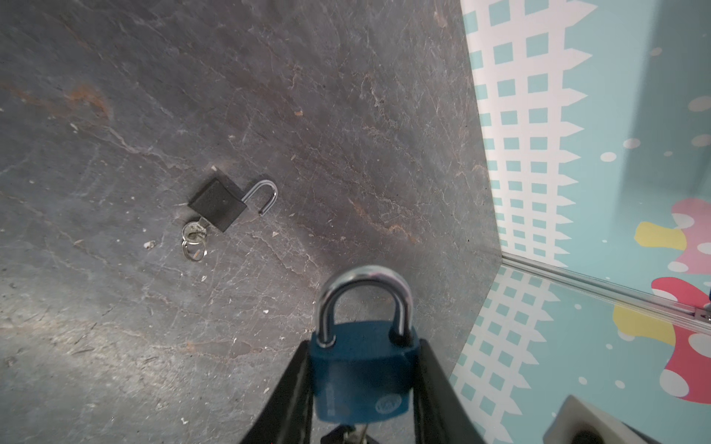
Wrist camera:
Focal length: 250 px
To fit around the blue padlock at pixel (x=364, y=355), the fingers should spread 3.6 cm.
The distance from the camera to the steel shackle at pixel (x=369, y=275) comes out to 7.7 cm.
